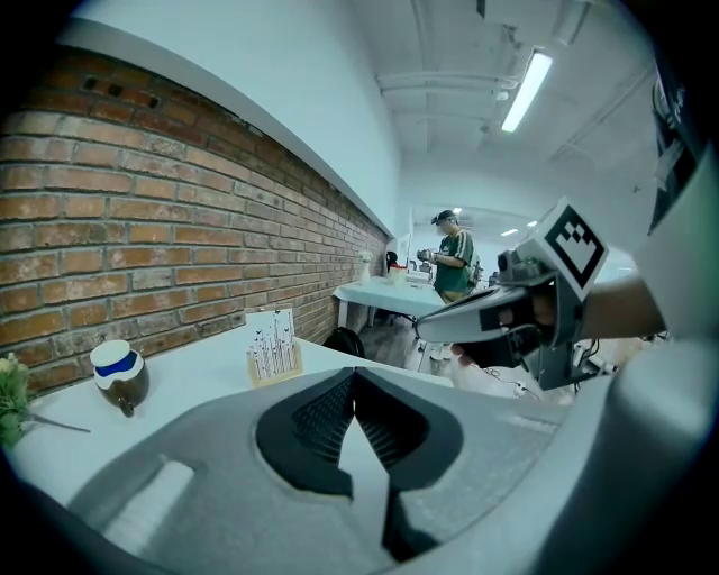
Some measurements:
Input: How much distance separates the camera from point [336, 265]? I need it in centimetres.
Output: 126.7
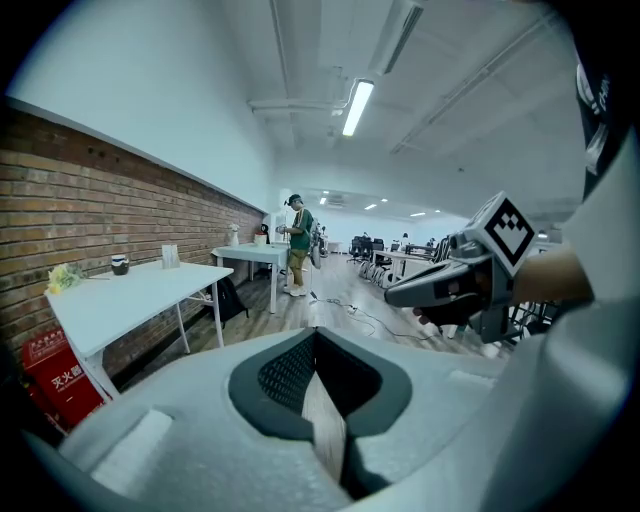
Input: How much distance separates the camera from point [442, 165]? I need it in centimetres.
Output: 328.2
